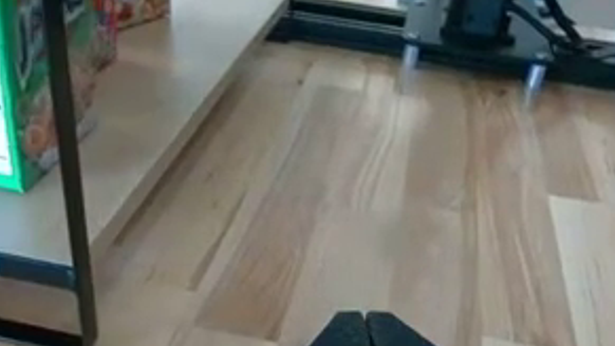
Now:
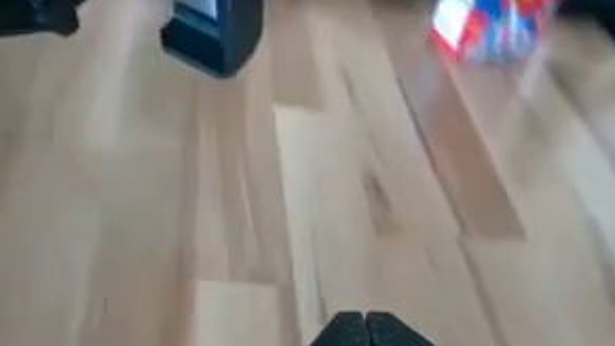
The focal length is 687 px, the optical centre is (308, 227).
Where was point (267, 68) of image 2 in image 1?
[539, 161]
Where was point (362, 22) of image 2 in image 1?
out of view
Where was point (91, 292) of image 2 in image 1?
hidden
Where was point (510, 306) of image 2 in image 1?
out of view
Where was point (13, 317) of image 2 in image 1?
hidden
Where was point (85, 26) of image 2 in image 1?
[372, 121]
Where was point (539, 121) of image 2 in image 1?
out of view
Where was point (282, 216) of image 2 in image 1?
[561, 290]
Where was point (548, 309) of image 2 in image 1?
out of view
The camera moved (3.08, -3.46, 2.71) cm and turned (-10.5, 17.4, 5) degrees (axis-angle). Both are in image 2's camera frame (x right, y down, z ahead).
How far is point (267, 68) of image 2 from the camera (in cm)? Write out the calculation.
Same point in image 1: (539, 161)
Lens distortion: small
Corrected for the turn = (539, 161) rotated by (10.5, -17.4, -5) degrees = (314, 25)
Disparity in x = 314 − 267 = 47 px
Pixels from centre = 314 − 308 = 6 px
Depth = (focal length × move right − pixels from centre × move ahead) ÷ disparity = (687 × 3.08 − 6 × 2.71) ÷ 47 = (2115.96 − 16.26) ÷ 47 = 2099.7 ÷ 47 = 44.7 cm
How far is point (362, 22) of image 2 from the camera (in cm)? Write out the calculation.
Same point in image 1: out of view, so can't triangulate
Estimated depth ≈ 52.0 cm
